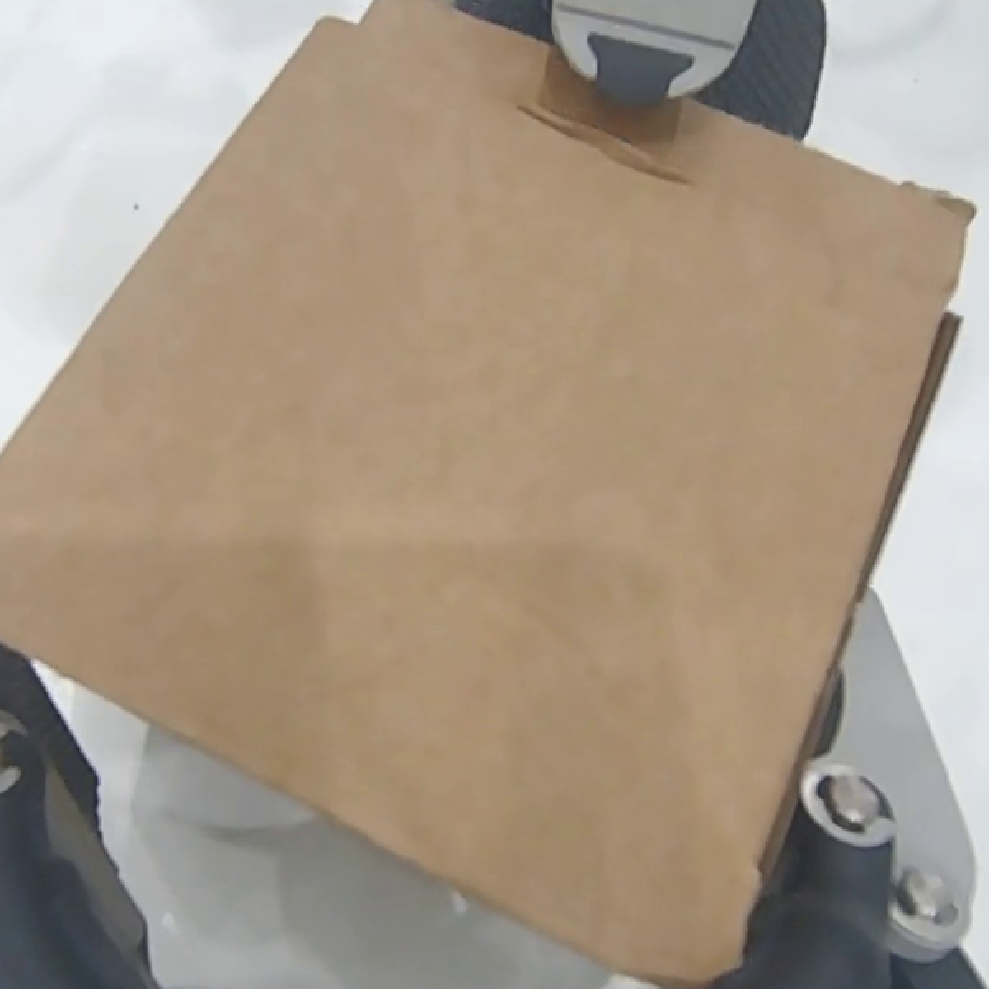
Query: How wide is the carton at (473, 487) from the gripper's point of view? Use centimeters. Reply in plain English.
Result: 8.2 centimeters
Query: Give the depth of the carton at (473, 487) relative to the camera. Use centimeters. Reply in plain English.
Result: Roughly 7.6 centimeters.
